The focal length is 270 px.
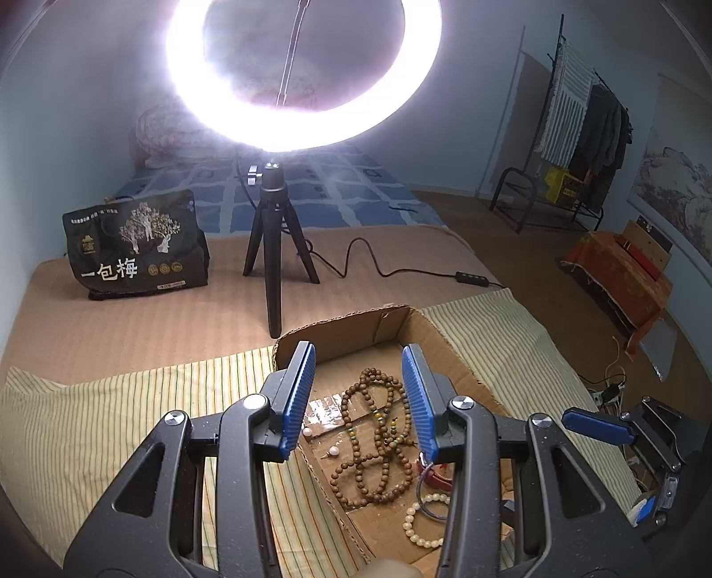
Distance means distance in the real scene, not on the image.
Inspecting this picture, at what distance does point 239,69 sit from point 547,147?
1922 millimetres

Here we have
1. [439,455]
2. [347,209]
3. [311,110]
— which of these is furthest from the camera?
[347,209]

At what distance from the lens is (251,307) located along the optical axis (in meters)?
0.35

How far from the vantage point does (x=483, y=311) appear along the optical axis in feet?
1.35

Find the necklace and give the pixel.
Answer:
(378, 427)

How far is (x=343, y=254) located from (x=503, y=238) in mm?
1365

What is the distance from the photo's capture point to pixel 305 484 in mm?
193

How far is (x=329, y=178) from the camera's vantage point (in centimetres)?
82.5

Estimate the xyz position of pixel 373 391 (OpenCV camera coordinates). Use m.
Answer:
(0.017, 0.118, 0.274)

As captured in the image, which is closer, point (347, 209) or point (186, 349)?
point (186, 349)

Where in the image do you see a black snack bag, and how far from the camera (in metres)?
[137,248], 0.287 metres

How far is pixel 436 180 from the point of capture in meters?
1.80

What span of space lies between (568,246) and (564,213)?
0.89 metres

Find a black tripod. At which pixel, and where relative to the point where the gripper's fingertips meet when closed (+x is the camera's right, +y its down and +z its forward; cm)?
[273,248], offset (-9.3, -7.1, 16.7)

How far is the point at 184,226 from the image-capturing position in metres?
0.30

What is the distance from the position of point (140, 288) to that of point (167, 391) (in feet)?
0.58

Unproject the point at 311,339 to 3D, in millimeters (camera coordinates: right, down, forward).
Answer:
(-44, 57, 265)

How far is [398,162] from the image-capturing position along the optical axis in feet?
5.36

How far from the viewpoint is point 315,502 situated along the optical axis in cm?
18.0
